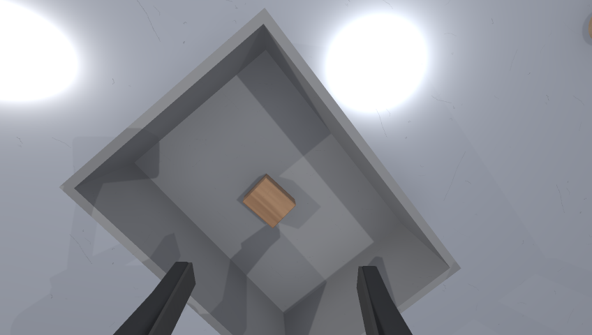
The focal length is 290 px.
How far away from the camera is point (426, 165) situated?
0.836ft

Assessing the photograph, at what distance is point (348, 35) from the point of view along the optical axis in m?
0.227

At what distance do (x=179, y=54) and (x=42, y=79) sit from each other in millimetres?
101

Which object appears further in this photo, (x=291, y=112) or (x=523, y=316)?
(x=523, y=316)

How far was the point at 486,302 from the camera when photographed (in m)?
0.291

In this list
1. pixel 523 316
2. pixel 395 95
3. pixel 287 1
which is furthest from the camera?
pixel 523 316

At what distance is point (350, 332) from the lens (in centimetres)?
20.3

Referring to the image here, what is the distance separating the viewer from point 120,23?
0.212 meters

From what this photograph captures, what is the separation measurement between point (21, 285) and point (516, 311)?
1.511 feet

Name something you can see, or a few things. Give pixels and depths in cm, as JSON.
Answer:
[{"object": "block", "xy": [269, 201], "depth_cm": 22.9}, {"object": "bin", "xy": [220, 155], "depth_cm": 23.5}]

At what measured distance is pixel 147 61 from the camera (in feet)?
0.717

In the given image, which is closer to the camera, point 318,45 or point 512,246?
point 318,45

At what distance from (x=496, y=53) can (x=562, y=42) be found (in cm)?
5.8

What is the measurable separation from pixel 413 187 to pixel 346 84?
0.108m

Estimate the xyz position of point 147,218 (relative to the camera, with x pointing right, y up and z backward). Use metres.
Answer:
(-0.100, -0.034, -0.196)

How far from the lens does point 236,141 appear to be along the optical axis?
0.234 m

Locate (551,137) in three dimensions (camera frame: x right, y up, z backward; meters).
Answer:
(0.227, 0.026, -0.259)

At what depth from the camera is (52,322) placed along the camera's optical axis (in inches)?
10.08
